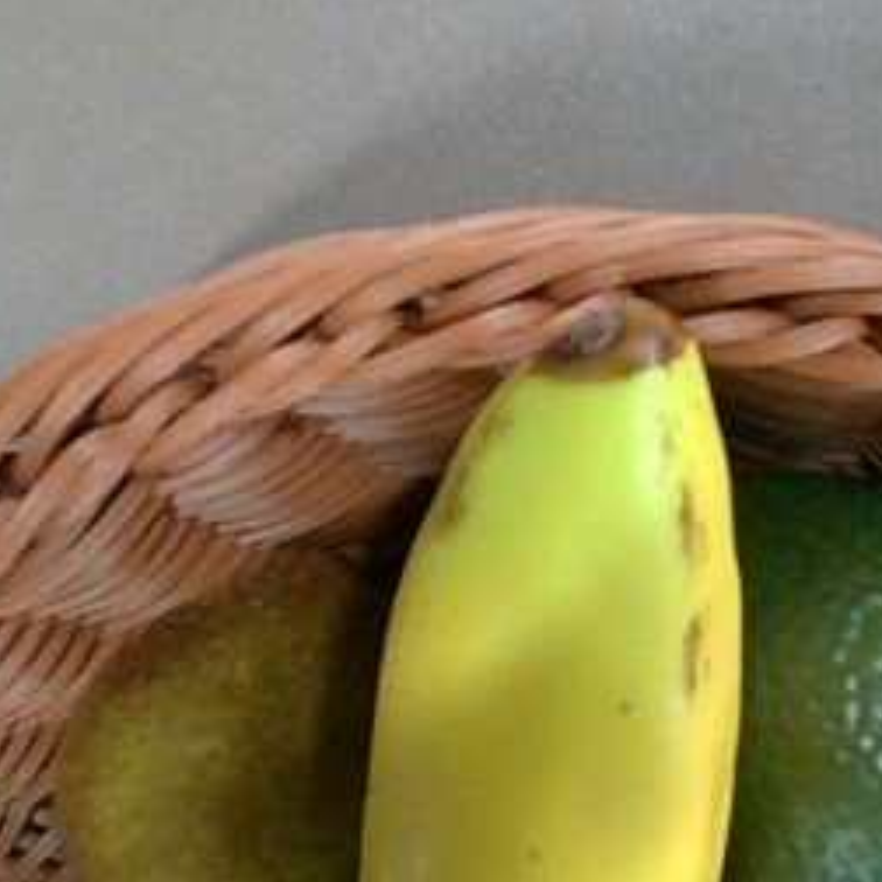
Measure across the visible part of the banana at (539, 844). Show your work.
Real size ≈ 3.3 cm
Edge pixels: (367, 847), (724, 842)
Apparent size = sqrt((724 - 367)^2 + (847 - 842)^2) = 357 px
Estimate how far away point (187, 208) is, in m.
0.195
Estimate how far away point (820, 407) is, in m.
0.147
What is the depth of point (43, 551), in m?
0.144
